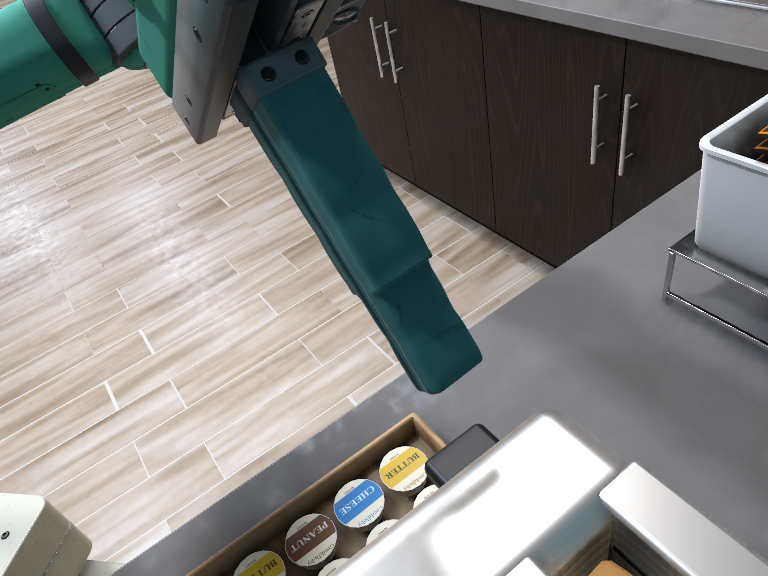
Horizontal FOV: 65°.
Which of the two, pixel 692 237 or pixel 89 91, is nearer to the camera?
pixel 692 237

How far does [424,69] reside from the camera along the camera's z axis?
1972 mm

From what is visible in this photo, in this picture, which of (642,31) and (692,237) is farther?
(642,31)

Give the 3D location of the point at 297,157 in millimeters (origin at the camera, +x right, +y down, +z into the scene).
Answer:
(-28, -43, 198)

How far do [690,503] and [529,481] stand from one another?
5.5 centimetres

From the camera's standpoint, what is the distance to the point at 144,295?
93.87 inches

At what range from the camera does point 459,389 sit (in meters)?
0.636

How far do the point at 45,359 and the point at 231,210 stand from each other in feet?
3.199

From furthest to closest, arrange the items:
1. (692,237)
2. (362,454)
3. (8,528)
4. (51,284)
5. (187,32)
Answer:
1. (51,284)
2. (8,528)
3. (692,237)
4. (362,454)
5. (187,32)

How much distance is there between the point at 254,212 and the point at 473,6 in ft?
4.592

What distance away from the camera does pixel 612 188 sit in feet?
5.097

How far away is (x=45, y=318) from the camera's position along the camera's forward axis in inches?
94.18

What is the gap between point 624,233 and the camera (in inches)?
30.27

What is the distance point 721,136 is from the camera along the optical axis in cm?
55.6

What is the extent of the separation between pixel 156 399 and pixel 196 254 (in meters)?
0.759

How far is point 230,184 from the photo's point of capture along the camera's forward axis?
2.914 m

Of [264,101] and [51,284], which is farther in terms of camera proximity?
[51,284]

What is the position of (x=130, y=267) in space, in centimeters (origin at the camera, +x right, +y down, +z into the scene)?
(-106.7, -8.6, 254.7)

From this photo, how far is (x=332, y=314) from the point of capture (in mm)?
2104

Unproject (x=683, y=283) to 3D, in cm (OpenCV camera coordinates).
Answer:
(34.1, -0.5, 68.8)

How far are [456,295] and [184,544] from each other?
157.4cm

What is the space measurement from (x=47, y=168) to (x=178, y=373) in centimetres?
210.0

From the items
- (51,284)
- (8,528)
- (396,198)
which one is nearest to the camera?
(396,198)
